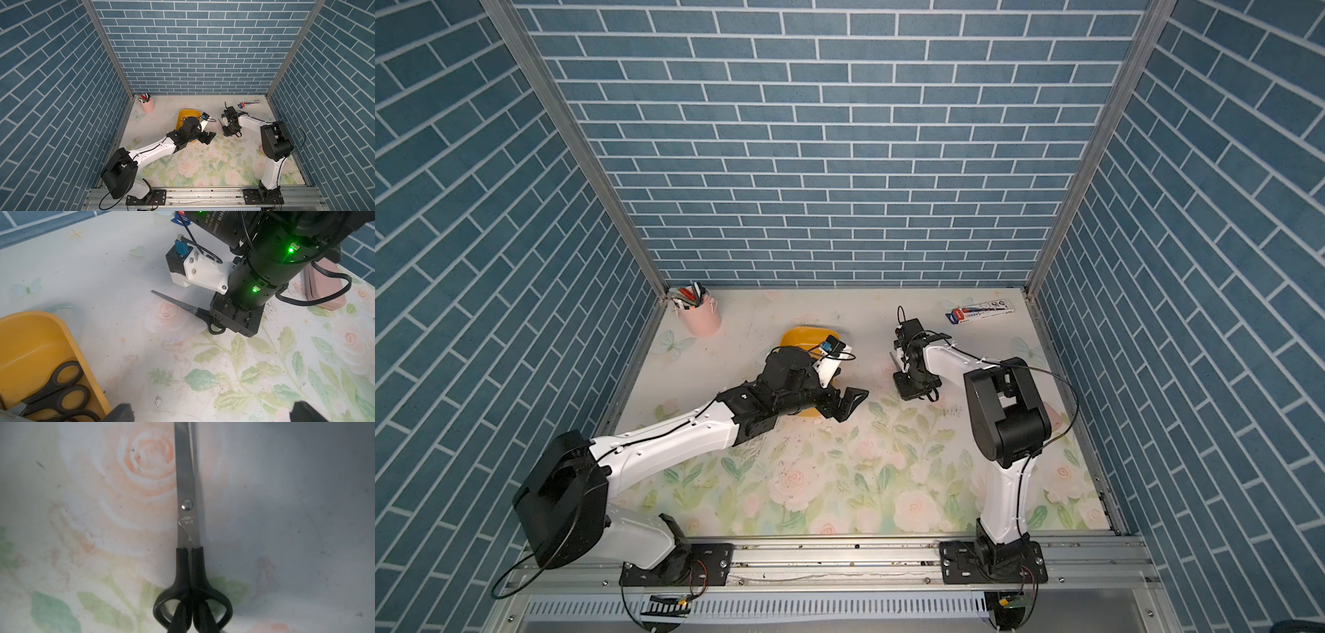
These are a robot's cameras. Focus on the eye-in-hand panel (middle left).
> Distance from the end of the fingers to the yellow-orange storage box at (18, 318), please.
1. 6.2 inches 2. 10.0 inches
2
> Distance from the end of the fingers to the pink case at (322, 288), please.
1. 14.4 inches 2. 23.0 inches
1
